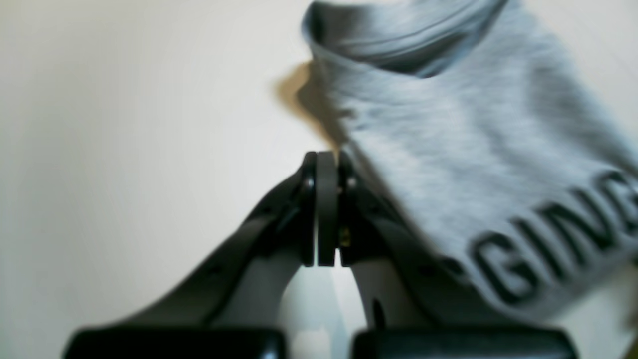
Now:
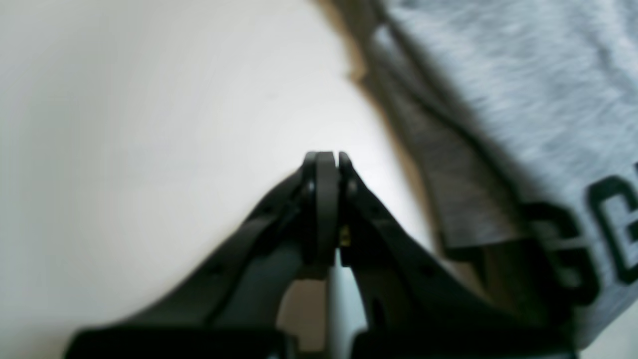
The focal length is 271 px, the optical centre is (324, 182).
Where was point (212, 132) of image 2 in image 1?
[244, 196]
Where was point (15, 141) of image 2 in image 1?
[122, 219]
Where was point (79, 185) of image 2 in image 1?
[164, 242]
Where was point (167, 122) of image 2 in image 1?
[215, 194]
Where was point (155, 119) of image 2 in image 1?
[207, 193]
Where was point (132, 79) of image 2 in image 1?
[190, 169]
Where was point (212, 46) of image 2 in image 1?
[237, 140]
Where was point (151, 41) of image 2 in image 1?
[199, 143]
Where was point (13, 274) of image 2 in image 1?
[128, 306]
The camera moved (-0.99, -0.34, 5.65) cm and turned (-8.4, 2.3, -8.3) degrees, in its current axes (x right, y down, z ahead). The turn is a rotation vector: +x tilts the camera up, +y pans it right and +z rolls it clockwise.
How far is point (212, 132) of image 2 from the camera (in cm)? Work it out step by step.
In image 1: (244, 196)
Lens distortion: small
With the camera's turn undone = (244, 196) rotated by (8.4, -2.3, 8.3) degrees = (233, 143)
Disparity in x = 233 - 212 = 21 px
Pixels from centre = 233 - 324 = -91 px
Depth = (focal length × move right - pixels from centre × move ahead) / disparity = (271 × (-0.99) - (-91) × 5.65) / 21 = (-268.29 - (-514.15)) / 21 = 245.86 / 21 = 11.7 cm
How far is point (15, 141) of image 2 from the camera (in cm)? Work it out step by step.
In image 1: (122, 219)
Lens distortion: too large to triangulate
Depth ≈ 10.4 cm
